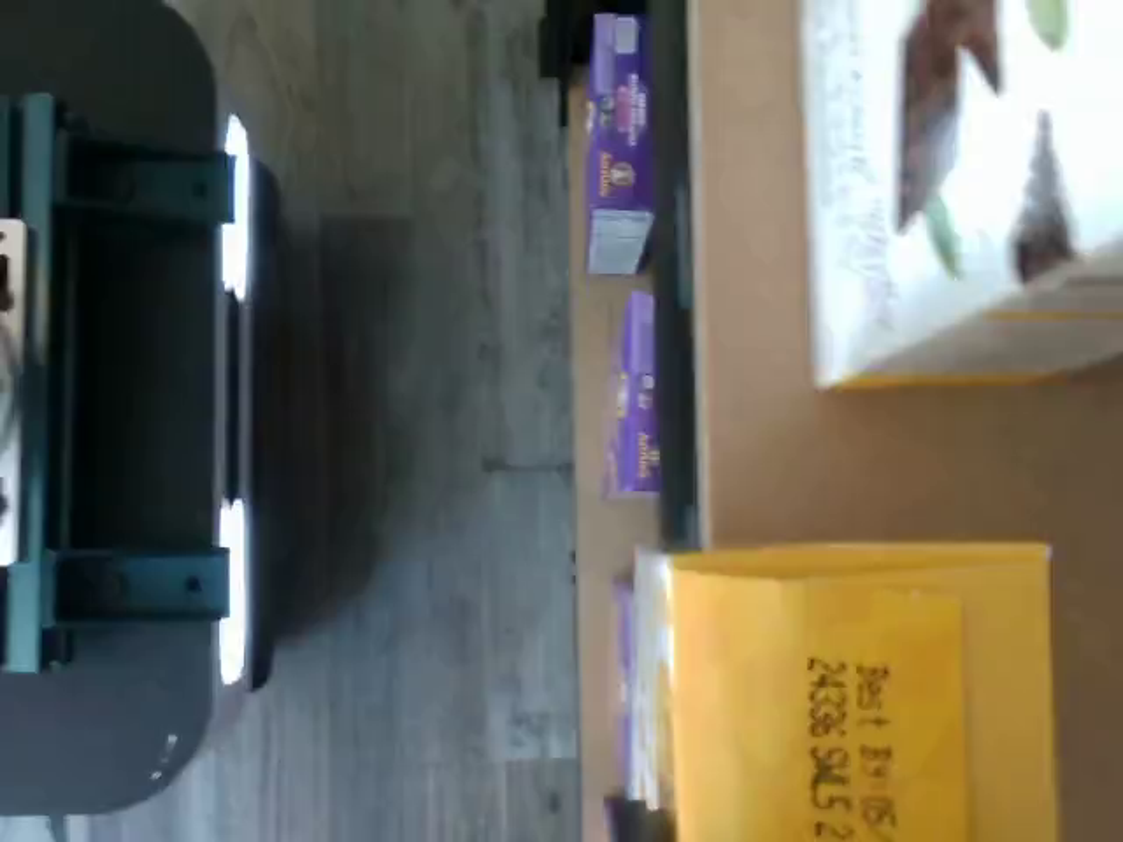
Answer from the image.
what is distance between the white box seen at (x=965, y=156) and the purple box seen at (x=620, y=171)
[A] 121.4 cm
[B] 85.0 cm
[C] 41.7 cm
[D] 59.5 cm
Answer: [D]
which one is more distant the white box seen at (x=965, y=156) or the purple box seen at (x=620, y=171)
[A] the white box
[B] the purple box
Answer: [B]
